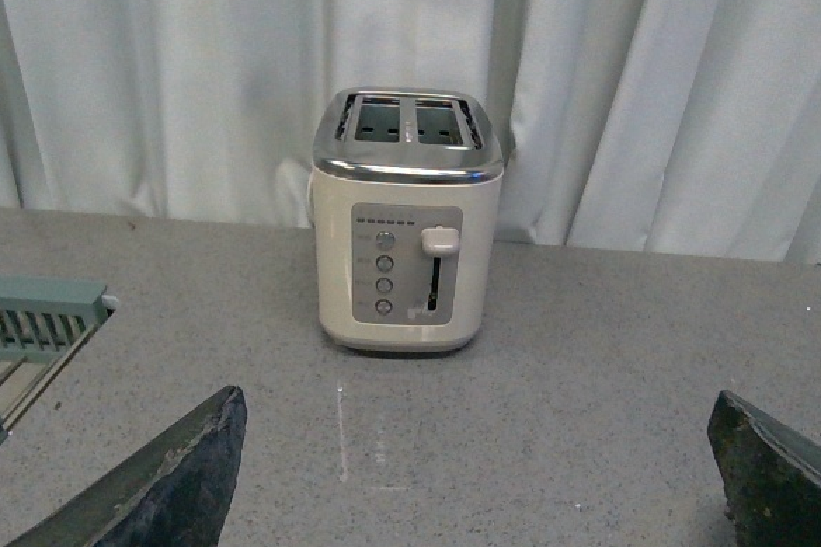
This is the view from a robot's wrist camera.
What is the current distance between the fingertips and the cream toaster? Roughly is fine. 336mm
